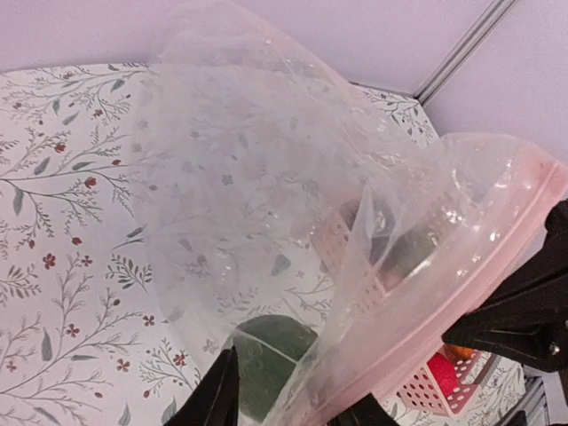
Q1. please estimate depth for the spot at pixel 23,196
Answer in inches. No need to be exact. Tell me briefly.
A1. The range from the camera to the spot at pixel 23,196 is 11in.

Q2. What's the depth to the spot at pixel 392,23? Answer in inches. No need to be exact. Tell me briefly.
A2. In camera coordinates, the spot at pixel 392,23 has a depth of 19in.

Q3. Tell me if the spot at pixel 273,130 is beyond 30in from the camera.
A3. no

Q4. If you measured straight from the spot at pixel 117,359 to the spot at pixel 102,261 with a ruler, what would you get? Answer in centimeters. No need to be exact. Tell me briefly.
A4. The estimated distance from the spot at pixel 102,261 to the spot at pixel 117,359 is 10cm.

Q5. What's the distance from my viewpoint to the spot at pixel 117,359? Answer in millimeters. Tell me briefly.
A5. The distance from the camera to the spot at pixel 117,359 is 242mm.

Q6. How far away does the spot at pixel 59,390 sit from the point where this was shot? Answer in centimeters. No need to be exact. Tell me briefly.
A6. From the viewpoint of this photo, the spot at pixel 59,390 is 20cm away.

